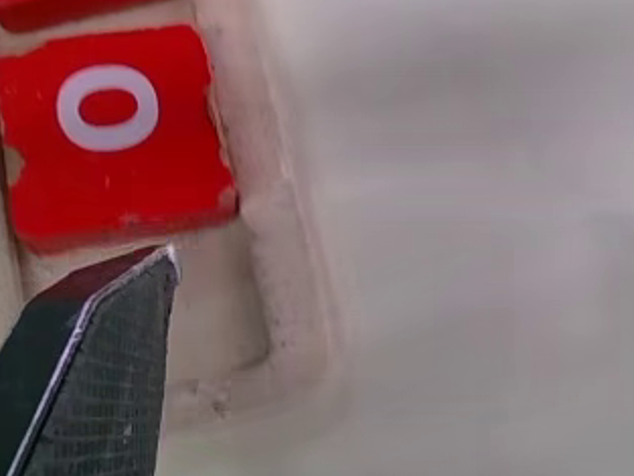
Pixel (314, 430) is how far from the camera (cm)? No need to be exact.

About 12cm.

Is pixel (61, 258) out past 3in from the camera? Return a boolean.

True

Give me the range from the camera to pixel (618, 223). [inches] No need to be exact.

About 5in.

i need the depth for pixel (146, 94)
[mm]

About 124mm.

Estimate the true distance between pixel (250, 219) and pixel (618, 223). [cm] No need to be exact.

About 6cm.

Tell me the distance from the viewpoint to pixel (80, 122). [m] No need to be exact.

About 0.12m.

